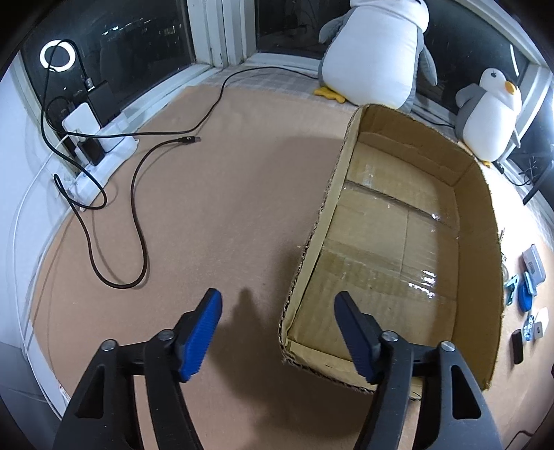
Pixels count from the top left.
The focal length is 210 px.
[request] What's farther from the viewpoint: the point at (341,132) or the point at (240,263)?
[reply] The point at (341,132)
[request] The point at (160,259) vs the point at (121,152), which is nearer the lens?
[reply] The point at (160,259)
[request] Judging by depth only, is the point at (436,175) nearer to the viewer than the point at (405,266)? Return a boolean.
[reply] False
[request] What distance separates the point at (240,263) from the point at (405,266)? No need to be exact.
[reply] ~6 inches
